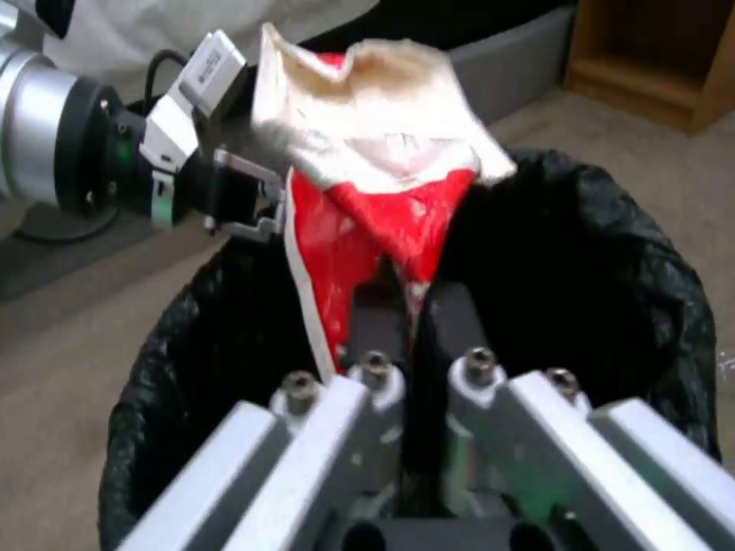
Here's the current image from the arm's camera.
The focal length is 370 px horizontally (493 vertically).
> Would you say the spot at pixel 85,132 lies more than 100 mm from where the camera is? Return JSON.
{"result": true}
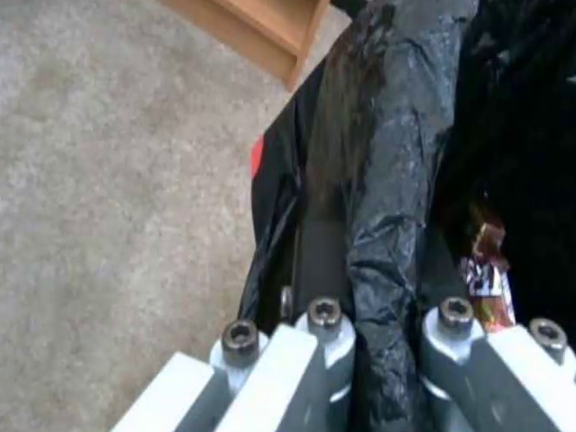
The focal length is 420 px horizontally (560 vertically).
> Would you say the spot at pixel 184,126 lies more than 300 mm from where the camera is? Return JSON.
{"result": true}
